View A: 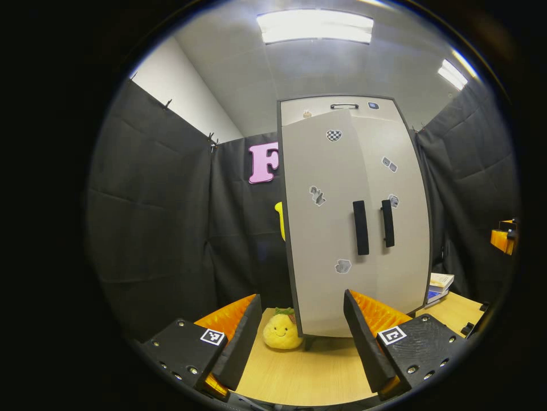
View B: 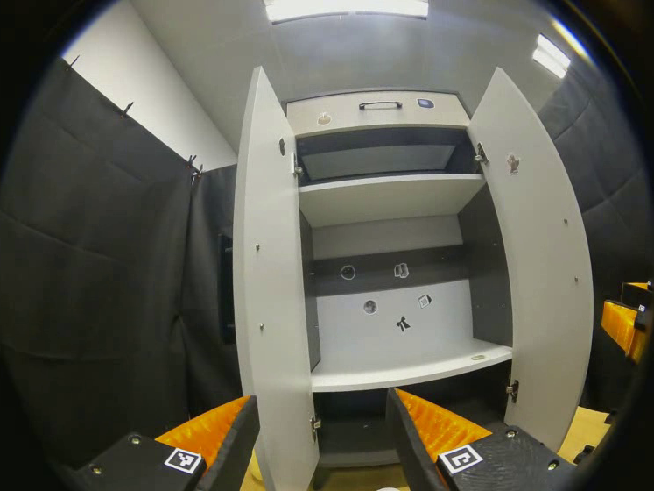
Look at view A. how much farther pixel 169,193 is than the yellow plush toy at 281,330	48 cm
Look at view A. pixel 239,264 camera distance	129 cm
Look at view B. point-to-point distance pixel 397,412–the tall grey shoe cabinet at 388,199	58 cm
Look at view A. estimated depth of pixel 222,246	132 cm
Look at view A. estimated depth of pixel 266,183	134 cm
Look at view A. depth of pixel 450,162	82 cm
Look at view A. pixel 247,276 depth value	127 cm
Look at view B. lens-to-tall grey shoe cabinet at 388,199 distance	64 cm
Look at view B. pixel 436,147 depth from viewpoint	68 cm
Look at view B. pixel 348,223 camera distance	77 cm
